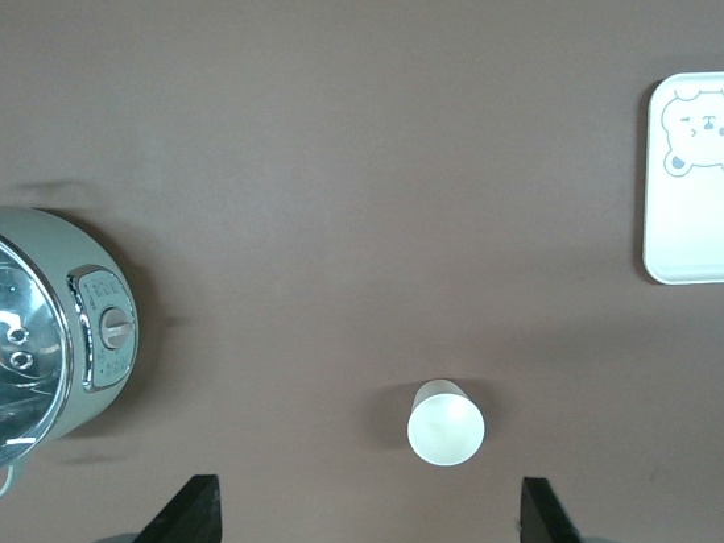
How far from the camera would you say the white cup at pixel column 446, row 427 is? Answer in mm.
approximately 507 mm

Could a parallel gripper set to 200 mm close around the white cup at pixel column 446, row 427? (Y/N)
Y

